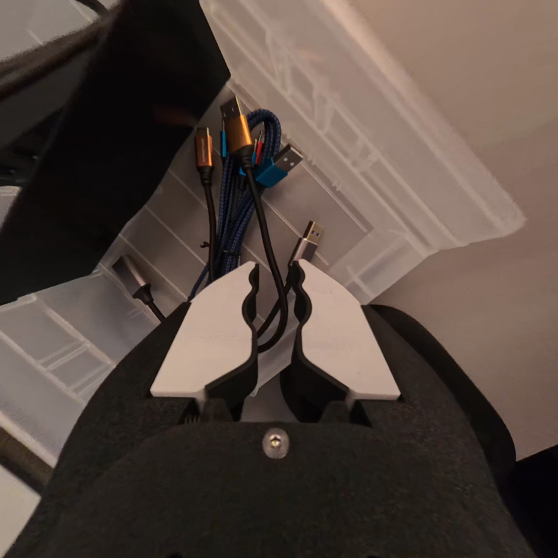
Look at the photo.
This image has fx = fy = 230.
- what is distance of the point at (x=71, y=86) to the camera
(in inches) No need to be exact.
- Somewhere near 5 in.
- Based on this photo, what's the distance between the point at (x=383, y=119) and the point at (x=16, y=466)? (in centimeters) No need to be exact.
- I'd say 272 cm.
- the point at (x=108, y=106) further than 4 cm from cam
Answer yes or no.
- Yes.
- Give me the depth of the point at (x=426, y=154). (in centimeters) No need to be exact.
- About 6 cm from the camera.
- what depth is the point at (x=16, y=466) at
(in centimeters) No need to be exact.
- Maybe 160 cm.
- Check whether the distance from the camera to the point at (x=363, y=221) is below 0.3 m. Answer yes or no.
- Yes.
